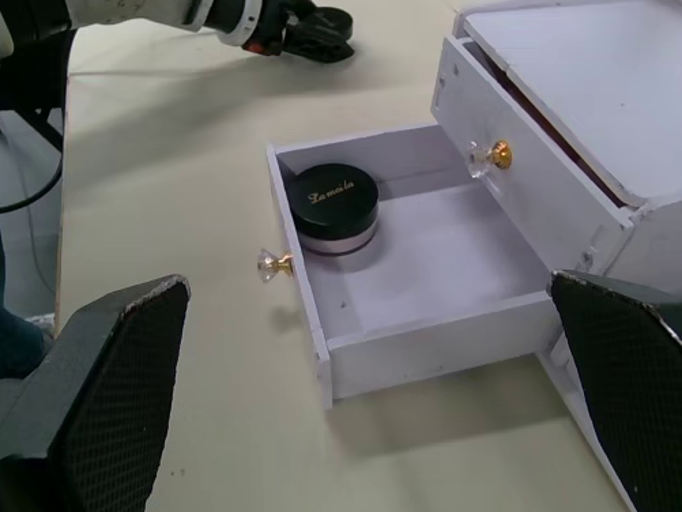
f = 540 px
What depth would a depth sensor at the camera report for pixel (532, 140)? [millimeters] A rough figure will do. 232 millimeters
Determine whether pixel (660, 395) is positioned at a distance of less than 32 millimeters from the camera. Nope
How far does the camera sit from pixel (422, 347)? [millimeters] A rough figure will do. 245 millimeters
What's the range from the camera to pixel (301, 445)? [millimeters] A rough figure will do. 252 millimeters
